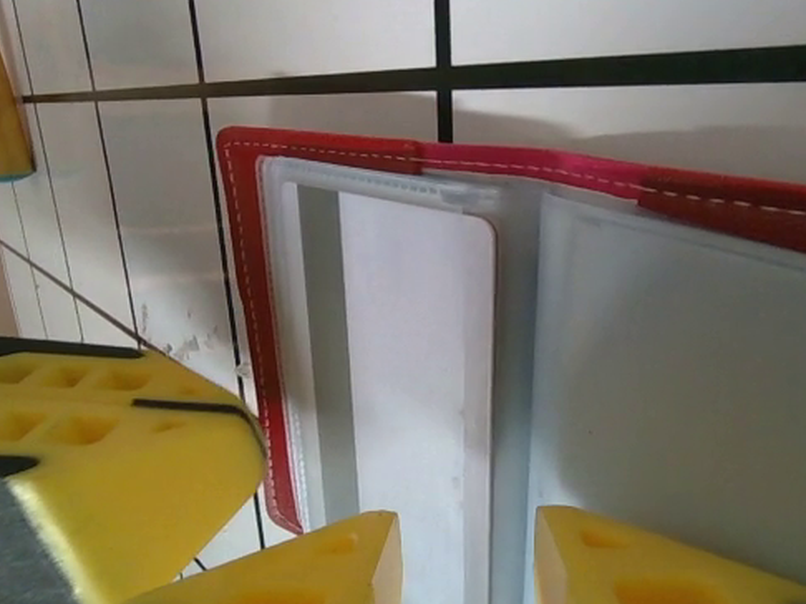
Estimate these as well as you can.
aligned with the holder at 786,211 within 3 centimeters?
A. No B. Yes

A.

